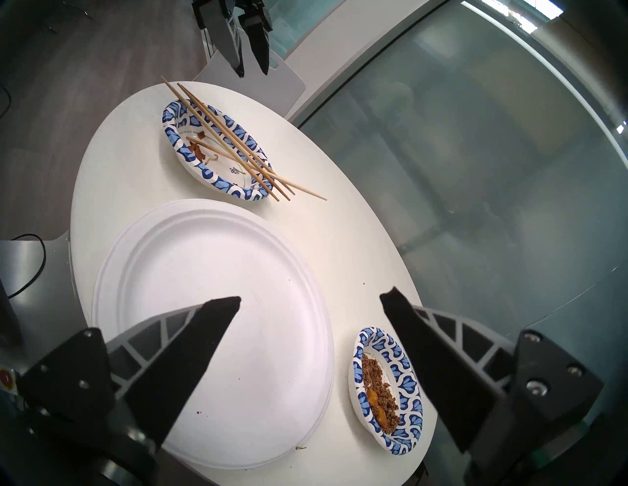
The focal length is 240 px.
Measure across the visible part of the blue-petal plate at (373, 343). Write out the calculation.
Real size: about 17.4 cm
Edge pixels: (369, 327), (398, 454)
Size in the image = sqrt((398 - 369)^2 + (454 - 327)^2) = 130 px
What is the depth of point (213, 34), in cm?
21.7
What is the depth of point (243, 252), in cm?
28.8
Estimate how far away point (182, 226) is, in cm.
23.1
